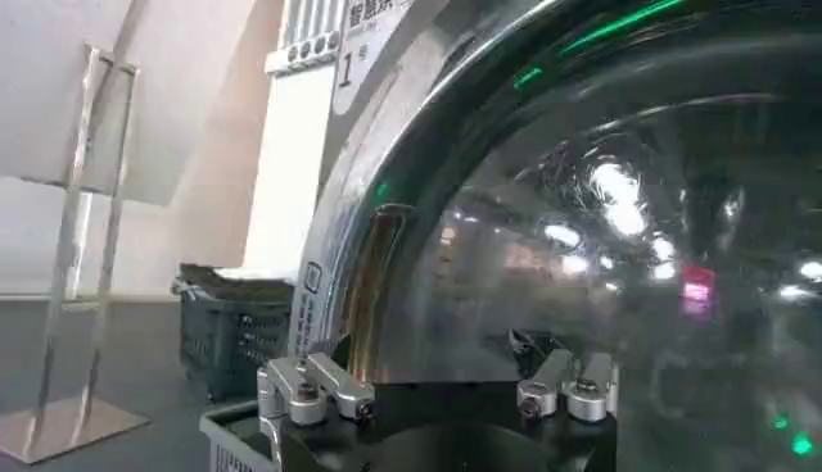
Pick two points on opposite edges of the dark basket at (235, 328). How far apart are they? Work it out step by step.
Real size ≈ 41.9 cm
Edges: (225, 398), (236, 284)
Apparent size = √((236 − 225)² + (398 − 284)²) = 115 px
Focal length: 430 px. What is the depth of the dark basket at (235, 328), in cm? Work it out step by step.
Depth = focal length × real size ÷ apparent size = 430 × 41.9 ÷ 115 = 156.7 cm
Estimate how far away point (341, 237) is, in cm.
30.9
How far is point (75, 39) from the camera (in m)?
1.010
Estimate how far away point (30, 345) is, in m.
1.824
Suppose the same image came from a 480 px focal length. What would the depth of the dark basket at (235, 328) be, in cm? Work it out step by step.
Depth = focal length × real size ÷ apparent size = 480 × 41.9 ÷ 115 = 174.9 cm
